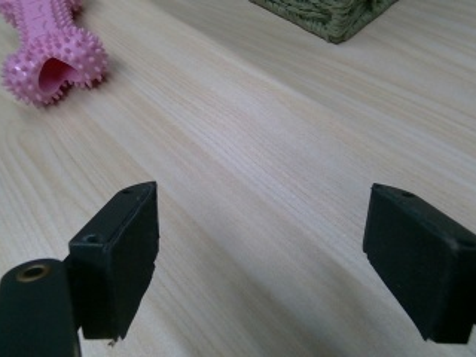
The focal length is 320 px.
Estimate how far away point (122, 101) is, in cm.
18.8
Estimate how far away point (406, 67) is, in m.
0.169
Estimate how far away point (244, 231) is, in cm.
13.8
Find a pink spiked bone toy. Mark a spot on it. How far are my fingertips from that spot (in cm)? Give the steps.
Where the fingertips would meet: pixel (255, 197), depth ≈ 11.2 cm
Pink spiked bone toy: pixel (58, 58), depth ≈ 17.7 cm
Forward = object depth − fingertip depth = 17.7 − 11.2 = 6.5 cm
Right of the fingertips ≈ -10.3 cm
Down from the fingertips ≈ -7.2 cm
Distance = √(forward² + right² + down²) = √(6.5² + (-10.3)² + (-7.2)²) = 14.1 cm
